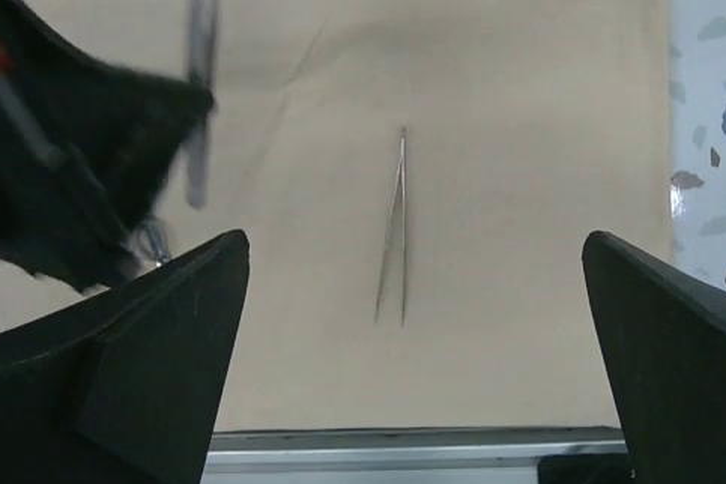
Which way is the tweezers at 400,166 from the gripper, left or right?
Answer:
Left
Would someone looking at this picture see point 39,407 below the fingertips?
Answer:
Yes
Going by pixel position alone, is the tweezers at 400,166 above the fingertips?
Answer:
Yes
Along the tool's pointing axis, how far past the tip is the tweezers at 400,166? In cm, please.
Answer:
16 centimeters
